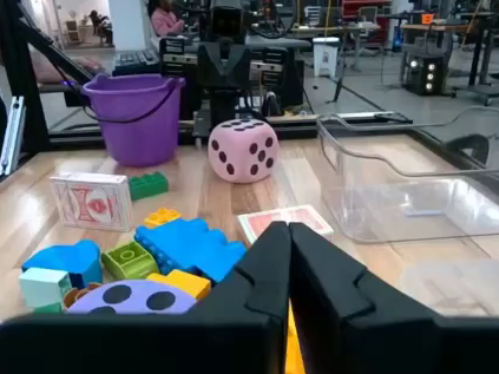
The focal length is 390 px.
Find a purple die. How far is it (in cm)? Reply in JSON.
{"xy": [125, 297], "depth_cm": 23.1}
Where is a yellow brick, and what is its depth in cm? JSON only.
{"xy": [194, 283], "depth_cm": 31.9}
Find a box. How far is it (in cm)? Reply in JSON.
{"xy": [93, 201], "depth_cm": 44.9}
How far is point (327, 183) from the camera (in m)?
0.567
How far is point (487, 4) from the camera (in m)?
4.355
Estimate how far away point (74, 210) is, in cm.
46.3
